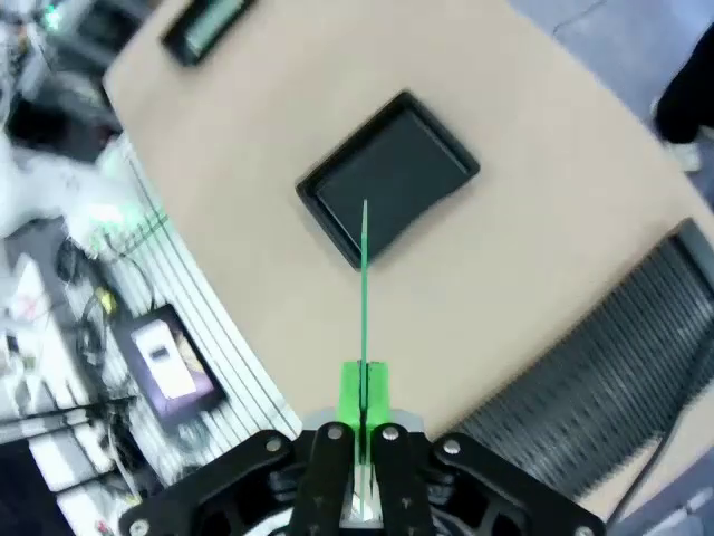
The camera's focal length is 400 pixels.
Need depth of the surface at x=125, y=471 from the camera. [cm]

78

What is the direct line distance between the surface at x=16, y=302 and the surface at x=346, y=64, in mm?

1220

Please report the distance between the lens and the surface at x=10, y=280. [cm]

103

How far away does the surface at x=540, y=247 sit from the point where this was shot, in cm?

43

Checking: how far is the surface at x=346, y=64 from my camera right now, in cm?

50

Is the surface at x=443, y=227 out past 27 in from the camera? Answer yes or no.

no

